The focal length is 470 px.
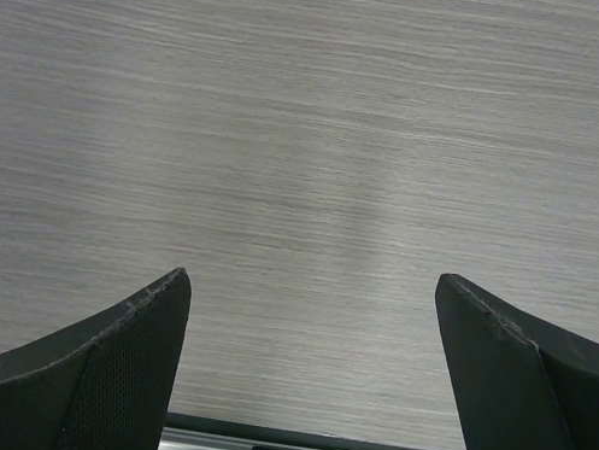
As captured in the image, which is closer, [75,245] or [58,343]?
[58,343]

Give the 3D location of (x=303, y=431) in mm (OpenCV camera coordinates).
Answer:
(3, 148, 337)

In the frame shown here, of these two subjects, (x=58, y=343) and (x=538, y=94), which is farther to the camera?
(x=538, y=94)

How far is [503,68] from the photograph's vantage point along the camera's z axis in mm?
321

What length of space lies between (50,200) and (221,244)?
124mm

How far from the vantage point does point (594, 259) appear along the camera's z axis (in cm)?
32.2

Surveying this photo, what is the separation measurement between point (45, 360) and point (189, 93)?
0.908 feet

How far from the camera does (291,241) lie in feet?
1.092

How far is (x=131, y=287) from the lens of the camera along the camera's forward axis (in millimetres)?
339

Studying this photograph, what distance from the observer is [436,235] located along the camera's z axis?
328mm

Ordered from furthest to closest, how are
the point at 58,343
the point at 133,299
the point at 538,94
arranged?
the point at 538,94 → the point at 133,299 → the point at 58,343

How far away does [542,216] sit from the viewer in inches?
12.73

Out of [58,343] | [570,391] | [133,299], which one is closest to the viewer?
[570,391]

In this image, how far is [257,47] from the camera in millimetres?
329

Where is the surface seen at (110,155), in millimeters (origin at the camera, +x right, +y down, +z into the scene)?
(-131, -49, 337)

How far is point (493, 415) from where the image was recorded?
4.02 inches

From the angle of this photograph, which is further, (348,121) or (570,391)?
(348,121)

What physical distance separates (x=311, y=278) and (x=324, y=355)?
56 mm

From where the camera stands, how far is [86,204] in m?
0.339

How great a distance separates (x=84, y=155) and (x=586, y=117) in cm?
35.2

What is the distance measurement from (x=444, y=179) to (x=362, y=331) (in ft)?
0.398

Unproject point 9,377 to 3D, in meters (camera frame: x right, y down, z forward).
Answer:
(-0.044, 0.023, 0.073)

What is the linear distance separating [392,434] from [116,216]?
0.249m
